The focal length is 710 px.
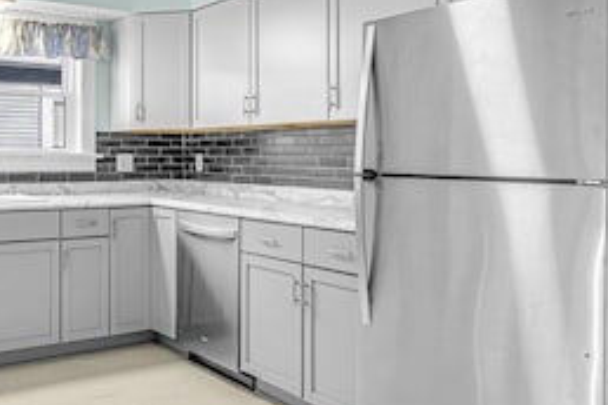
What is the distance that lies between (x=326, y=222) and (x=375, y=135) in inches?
24.7

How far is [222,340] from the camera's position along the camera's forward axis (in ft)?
12.0

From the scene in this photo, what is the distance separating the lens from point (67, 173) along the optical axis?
4492 millimetres

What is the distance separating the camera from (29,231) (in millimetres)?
3625

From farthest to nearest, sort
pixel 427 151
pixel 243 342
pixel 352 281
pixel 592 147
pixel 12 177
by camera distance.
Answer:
pixel 12 177 > pixel 243 342 > pixel 352 281 > pixel 427 151 > pixel 592 147

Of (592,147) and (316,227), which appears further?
(316,227)

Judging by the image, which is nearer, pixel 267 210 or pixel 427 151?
pixel 427 151

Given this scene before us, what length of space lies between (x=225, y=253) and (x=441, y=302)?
1496mm

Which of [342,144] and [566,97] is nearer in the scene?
[566,97]

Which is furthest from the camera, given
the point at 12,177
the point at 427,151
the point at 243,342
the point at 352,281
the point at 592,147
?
the point at 12,177

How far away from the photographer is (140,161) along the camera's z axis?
483cm

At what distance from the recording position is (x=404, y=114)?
2.44 metres

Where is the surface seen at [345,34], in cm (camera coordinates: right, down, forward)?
(18, -81, 346)

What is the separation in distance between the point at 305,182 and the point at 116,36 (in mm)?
1638

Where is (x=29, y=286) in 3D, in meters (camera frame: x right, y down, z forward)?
(-1.47, 0.45, 3.64)

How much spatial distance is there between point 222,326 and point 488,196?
6.00ft

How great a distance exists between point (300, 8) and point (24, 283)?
206 cm

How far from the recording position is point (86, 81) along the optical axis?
4.57 metres

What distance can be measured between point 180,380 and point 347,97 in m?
1.65

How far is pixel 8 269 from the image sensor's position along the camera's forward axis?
140 inches

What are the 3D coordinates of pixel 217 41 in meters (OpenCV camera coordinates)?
(-0.53, -0.98, 4.23)

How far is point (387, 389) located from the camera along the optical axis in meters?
2.57

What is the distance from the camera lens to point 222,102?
4188 mm
